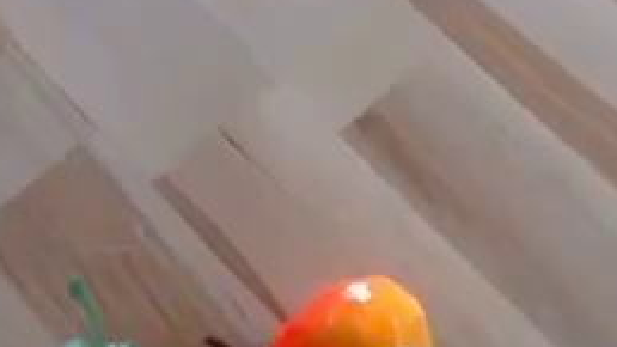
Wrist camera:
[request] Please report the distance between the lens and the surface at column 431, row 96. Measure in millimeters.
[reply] about 214mm
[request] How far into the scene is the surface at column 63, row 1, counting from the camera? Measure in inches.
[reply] about 8.3in
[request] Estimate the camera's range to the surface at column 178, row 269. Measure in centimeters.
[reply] about 18.8cm
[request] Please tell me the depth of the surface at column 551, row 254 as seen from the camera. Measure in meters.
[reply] about 0.202m
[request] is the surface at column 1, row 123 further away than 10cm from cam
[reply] yes
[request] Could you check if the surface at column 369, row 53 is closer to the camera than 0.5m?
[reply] yes
